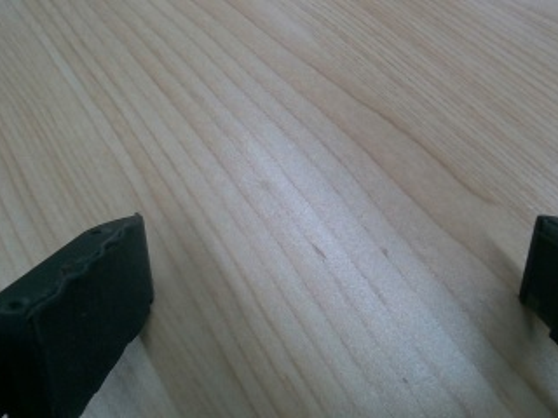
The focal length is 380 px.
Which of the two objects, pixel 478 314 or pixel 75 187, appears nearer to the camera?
pixel 478 314

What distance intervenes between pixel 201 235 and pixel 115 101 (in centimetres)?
5.8

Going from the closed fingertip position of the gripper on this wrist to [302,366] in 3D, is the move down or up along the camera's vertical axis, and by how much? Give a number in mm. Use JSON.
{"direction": "down", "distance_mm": 30}

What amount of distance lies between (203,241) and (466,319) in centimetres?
7.0

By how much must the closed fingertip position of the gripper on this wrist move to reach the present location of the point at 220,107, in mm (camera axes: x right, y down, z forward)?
(-35, -39, 12)

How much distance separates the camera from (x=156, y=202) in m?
0.110

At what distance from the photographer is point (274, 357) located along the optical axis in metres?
0.089

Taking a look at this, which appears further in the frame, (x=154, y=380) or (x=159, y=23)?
(x=159, y=23)

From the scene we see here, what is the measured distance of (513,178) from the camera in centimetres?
10.6

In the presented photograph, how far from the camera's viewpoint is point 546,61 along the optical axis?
4.89 inches

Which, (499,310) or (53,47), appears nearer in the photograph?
(499,310)

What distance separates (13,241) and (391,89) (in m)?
0.120

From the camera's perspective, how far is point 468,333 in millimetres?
88

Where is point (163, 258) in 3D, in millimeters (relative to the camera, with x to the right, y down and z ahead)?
(-30, 13, 102)

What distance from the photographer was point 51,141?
122mm

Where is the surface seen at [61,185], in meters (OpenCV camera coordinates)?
(-0.063, -0.007, 0.114)

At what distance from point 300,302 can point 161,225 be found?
0.044 metres

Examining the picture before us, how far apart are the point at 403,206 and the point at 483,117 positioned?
0.043m

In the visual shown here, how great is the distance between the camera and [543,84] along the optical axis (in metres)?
0.120

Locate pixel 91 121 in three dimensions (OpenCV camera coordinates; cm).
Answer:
(-5.9, -2.8, 12.4)

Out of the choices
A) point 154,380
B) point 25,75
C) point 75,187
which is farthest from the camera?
point 25,75

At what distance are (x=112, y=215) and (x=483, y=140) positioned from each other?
112 millimetres

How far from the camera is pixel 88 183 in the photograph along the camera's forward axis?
114mm

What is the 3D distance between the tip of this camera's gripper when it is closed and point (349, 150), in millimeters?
25

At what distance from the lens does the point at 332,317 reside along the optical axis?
92 mm

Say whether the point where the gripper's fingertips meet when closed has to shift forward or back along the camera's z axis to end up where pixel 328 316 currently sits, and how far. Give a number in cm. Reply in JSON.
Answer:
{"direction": "back", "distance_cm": 1.9}

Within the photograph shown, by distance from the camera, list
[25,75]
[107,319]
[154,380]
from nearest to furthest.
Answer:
[107,319] → [154,380] → [25,75]
